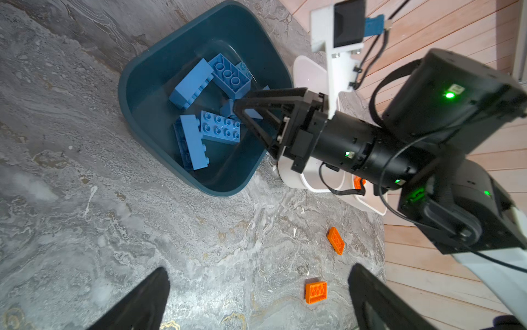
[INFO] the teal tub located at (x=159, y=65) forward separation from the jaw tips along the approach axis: 17.4 centimetres
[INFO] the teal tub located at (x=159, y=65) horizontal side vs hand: left
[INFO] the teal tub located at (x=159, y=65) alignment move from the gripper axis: 10.7 centimetres to the left, 9.3 centimetres up
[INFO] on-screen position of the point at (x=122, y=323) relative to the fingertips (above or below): below
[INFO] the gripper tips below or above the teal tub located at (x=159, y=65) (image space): below
